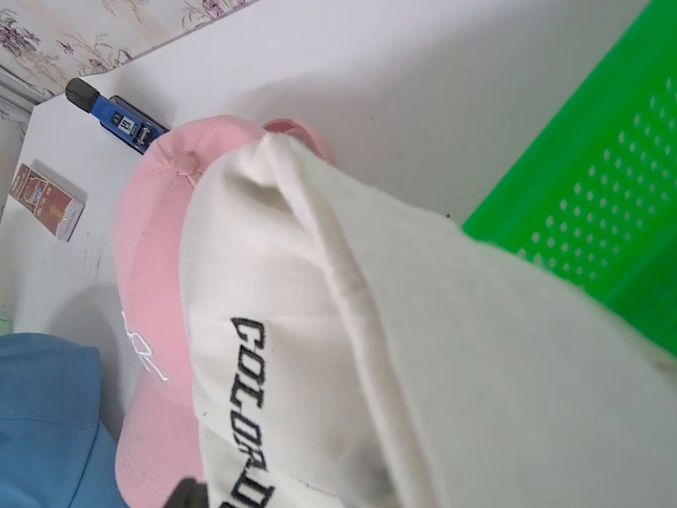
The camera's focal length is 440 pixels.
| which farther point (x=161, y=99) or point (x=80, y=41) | point (x=80, y=41) |
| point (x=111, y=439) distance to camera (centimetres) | 35.3 |
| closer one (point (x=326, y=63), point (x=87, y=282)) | point (x=326, y=63) |
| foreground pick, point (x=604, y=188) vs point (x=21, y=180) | point (x=604, y=188) |
